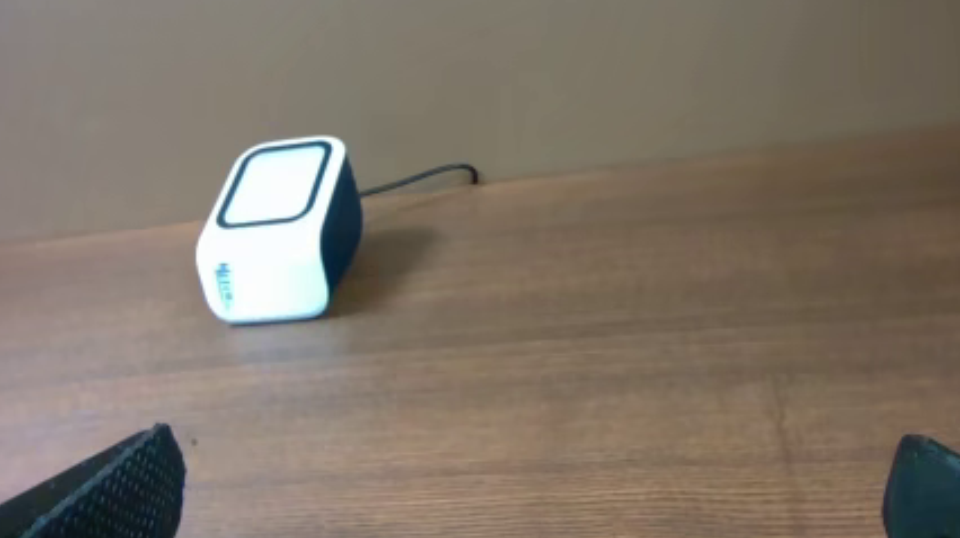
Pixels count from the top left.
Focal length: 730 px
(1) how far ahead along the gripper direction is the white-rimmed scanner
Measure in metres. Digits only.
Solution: 0.36
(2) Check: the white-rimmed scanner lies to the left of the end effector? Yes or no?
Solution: Yes.
